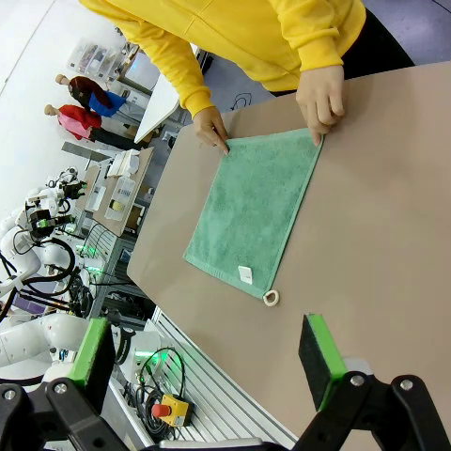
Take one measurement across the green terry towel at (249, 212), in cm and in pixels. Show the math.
True span ≈ 33.9 cm
Opposite edges: (223, 281), (280, 134)
Span in the image = √((280 - 223)² + (281 - 134)²) = 158 px
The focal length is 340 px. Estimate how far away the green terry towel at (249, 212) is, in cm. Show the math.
Distance = focal length × true span / span in the image = 340 × 33.9 / 158 = 72.9 cm
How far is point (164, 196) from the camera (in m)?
1.156
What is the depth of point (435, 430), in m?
0.062
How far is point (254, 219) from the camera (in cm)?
68.3
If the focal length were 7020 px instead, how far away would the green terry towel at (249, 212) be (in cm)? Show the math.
Distance = focal length × true span / span in the image = 7020 × 33.9 / 158 = 1506.2 cm
